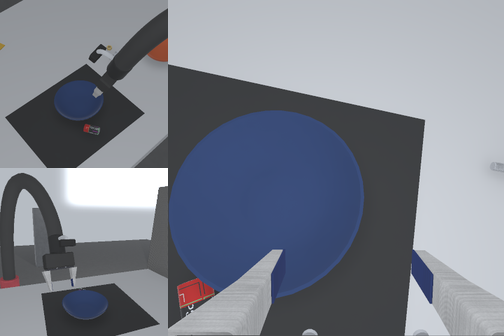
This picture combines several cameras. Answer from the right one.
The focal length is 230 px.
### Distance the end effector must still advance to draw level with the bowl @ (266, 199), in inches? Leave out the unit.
3.7

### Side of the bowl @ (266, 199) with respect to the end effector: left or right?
left

